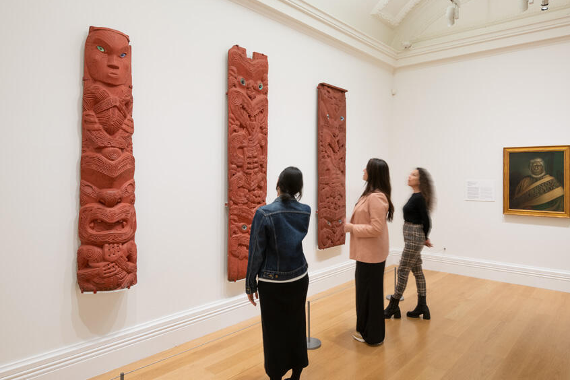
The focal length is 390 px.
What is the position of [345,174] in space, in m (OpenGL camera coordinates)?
(1.05, 0.27, -6.71)

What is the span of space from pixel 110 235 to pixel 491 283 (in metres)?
5.92

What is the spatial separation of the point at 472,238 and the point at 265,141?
4471 millimetres

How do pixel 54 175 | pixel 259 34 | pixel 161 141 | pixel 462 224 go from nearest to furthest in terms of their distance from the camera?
pixel 54 175 → pixel 161 141 → pixel 259 34 → pixel 462 224

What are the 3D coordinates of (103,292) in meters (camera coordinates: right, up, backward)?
(-1.60, -0.90, -3.53)

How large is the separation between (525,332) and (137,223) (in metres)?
4.41

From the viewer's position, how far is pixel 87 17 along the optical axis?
3546 millimetres

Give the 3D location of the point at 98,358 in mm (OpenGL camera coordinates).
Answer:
(-1650, -1503, -3537)

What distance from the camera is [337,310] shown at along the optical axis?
5141 millimetres

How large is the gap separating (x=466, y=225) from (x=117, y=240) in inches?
236

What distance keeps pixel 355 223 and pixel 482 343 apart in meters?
1.91

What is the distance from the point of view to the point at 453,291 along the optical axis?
5.98 metres

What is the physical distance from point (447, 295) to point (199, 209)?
155 inches

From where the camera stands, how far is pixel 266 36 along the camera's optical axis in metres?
5.15

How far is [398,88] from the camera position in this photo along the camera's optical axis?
8025 millimetres

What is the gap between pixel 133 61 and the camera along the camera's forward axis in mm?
3858

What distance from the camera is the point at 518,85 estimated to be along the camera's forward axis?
650 cm

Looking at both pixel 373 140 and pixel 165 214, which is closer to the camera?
pixel 165 214

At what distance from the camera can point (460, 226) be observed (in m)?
7.14

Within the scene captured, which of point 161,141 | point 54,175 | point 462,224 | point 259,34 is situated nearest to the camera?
point 54,175

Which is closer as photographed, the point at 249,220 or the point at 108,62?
the point at 108,62

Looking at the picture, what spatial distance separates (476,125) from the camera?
6967 millimetres
